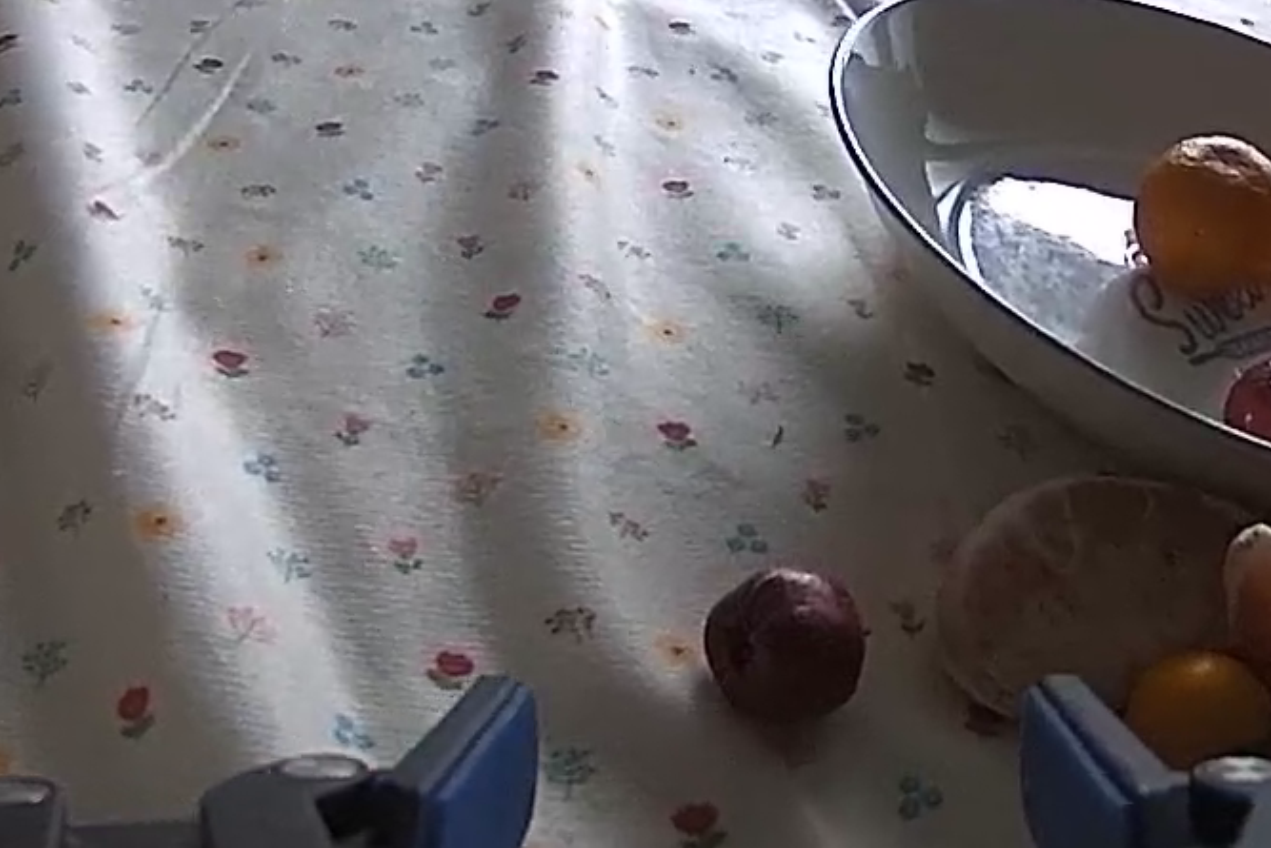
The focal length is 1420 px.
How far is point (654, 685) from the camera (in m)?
0.214
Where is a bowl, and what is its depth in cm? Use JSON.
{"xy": [997, 90], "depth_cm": 36.4}
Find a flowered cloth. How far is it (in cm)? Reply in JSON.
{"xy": [44, 281], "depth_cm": 23.9}
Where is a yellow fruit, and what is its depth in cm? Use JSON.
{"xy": [1201, 700], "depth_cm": 21.2}
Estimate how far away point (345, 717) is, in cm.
19.5
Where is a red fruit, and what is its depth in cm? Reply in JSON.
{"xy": [787, 643], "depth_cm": 20.6}
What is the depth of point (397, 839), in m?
0.098
